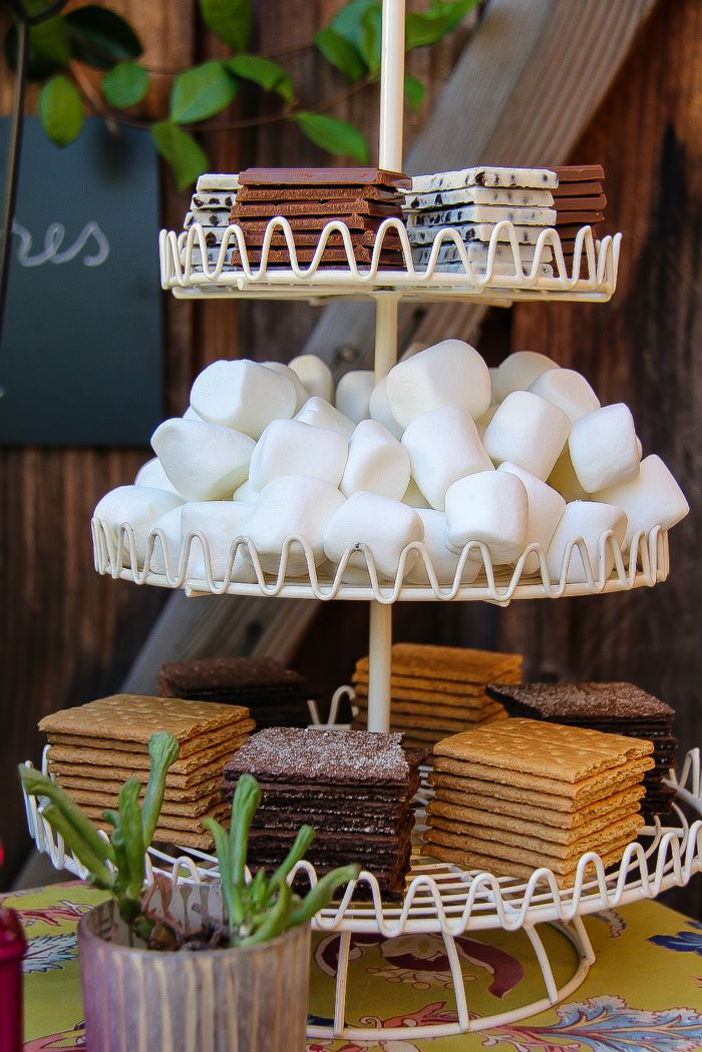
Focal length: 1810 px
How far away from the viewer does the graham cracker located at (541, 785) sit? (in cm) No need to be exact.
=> It's about 62 cm away.
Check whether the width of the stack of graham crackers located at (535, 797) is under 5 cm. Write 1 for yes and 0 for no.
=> 0
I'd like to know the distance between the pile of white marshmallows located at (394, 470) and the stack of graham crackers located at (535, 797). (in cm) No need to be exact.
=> The distance is about 12 cm.
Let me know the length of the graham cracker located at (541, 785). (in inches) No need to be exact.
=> About 3 in, I think.
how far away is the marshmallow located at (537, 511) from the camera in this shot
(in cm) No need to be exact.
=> 63 cm from the camera.
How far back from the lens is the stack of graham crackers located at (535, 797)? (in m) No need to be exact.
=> The stack of graham crackers located at (535, 797) sits about 0.63 m away.
